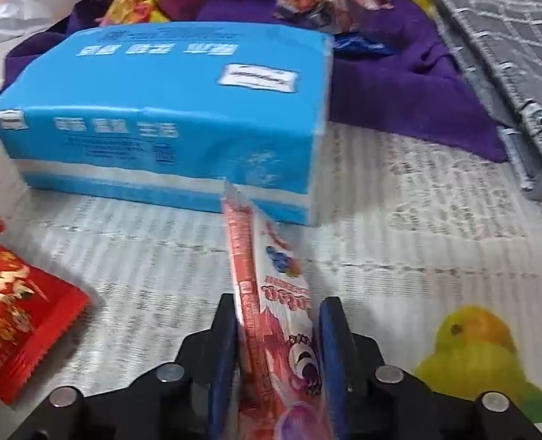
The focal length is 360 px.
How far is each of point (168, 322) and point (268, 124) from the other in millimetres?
79

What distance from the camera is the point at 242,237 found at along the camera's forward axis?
0.117 metres

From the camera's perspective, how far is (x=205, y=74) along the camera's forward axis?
0.123 meters

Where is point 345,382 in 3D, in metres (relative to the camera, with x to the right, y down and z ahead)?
(0.017, 0.037, 0.073)

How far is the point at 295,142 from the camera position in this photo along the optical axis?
0.113 m

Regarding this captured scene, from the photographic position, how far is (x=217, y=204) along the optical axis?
0.490ft

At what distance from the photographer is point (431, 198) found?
0.166 meters

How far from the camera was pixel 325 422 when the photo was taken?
0.085 meters

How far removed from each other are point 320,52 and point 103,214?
0.123 meters

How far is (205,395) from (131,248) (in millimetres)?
91

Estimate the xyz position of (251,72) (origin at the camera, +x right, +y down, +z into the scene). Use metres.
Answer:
(-0.007, -0.055, 0.124)

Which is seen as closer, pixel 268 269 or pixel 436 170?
pixel 268 269

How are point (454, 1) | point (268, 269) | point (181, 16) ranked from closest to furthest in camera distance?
point (268, 269), point (181, 16), point (454, 1)

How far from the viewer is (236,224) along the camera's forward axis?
0.120m

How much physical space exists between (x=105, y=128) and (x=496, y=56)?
0.237 m

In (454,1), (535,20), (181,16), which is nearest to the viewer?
(181,16)

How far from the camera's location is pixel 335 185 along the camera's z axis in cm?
16.9

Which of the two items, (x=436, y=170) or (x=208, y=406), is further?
(x=436, y=170)

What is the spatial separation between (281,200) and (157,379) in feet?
0.277

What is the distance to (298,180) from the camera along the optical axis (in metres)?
0.127

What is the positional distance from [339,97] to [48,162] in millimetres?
158

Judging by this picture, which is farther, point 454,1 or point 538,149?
point 454,1

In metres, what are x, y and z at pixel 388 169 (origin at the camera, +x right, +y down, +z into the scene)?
(0.061, -0.026, 0.178)
